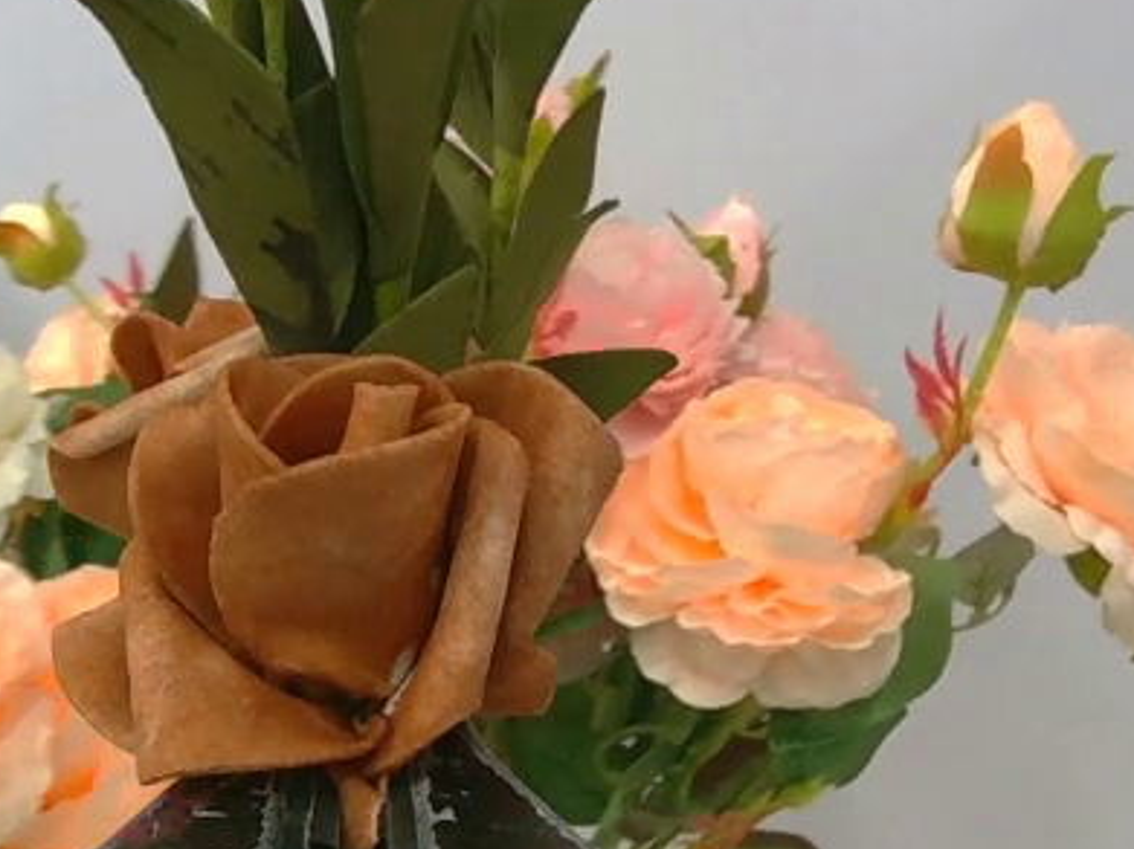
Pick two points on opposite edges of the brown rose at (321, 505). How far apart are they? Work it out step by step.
Physical span: about 3.5 cm
Endpoints: (244, 769), (365, 357)
Apparent span = sqrt((365 - 244)^2 + (769 - 357)^2) = 429 px
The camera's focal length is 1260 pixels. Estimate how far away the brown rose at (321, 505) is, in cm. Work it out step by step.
Depth = focal length * physical span / apparent span = 1260 * 3.5 / 429 = 10.3 cm
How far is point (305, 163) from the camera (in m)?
0.112
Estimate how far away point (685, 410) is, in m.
0.274
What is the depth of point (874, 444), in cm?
26.0
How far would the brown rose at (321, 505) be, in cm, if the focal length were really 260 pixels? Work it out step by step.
Depth = focal length * physical span / apparent span = 260 * 3.5 / 429 = 2.1 cm
